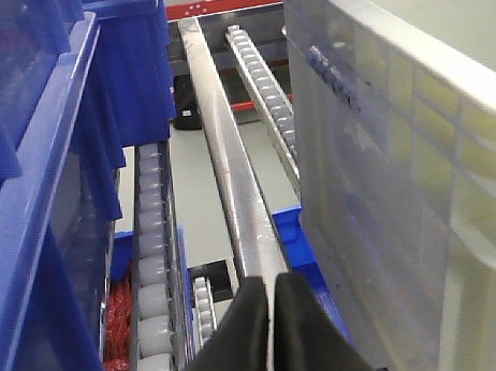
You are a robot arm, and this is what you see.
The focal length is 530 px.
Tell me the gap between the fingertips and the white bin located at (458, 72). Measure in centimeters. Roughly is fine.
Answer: 10
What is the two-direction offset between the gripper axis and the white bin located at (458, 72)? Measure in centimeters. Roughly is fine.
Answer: right 6; up 4
